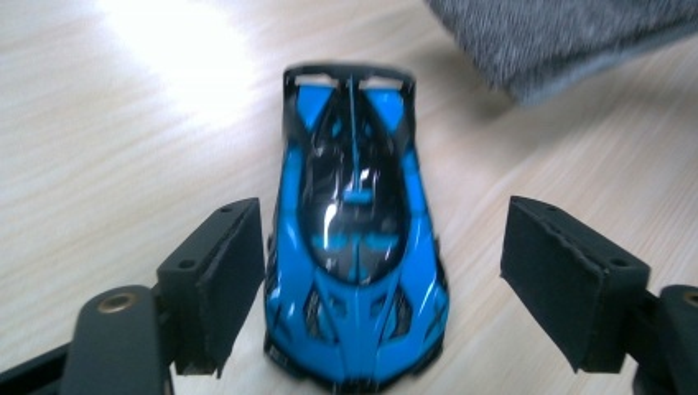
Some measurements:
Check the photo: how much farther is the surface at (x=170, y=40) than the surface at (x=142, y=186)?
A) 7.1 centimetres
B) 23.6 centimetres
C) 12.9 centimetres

A)

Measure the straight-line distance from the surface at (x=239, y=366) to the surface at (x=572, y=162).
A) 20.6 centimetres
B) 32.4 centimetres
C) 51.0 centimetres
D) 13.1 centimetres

A)

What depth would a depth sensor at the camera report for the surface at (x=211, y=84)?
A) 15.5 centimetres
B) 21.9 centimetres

B)

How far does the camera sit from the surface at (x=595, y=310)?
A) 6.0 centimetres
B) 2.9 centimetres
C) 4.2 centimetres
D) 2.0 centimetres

A)

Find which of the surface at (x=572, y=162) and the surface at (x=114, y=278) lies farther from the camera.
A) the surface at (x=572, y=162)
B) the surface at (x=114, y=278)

A)

